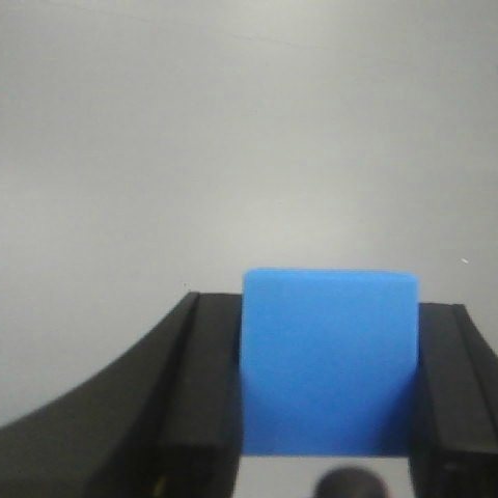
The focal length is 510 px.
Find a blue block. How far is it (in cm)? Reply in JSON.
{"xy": [329, 363], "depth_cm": 9.6}
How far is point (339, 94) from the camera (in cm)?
159.8
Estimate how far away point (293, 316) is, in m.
0.095
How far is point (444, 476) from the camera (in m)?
0.074
